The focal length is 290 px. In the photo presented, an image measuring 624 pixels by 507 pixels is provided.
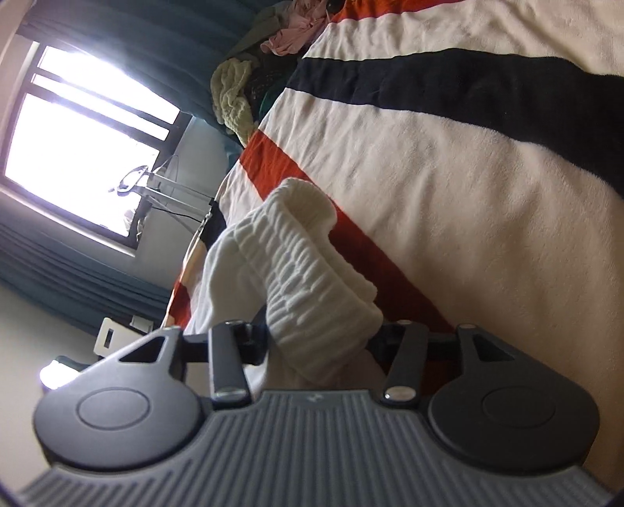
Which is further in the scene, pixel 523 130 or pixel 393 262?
pixel 393 262

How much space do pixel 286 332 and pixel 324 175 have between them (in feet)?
0.826

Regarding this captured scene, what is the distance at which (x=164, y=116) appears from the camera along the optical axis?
160.9 cm

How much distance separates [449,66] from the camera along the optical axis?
21.5cm

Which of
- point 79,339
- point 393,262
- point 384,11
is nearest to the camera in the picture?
point 393,262

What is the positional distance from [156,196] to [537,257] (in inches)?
69.04

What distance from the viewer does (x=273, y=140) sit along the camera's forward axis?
56.2 cm

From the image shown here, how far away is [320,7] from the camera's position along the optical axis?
3.244 feet

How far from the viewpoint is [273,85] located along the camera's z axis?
1182 mm

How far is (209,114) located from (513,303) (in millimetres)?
1738

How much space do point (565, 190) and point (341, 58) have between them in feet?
1.599

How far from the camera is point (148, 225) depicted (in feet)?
5.761

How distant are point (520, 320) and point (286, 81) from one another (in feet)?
4.365

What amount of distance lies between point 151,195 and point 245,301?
1626mm

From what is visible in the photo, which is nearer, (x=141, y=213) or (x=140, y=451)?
(x=140, y=451)

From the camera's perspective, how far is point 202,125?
63.27 inches

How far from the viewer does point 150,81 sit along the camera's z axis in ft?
4.234

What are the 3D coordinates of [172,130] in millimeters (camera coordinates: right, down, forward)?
(-967, -750, 1655)

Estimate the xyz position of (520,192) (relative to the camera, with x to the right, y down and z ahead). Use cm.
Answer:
(11.1, -2.8, 13.2)

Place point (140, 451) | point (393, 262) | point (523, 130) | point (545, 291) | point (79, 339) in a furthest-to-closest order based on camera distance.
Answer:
point (79, 339) > point (393, 262) > point (523, 130) > point (545, 291) > point (140, 451)

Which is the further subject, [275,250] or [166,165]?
[166,165]

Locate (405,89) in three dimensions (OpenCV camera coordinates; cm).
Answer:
(8.9, -15.8, 26.0)

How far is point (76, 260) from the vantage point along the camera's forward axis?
1.553 meters
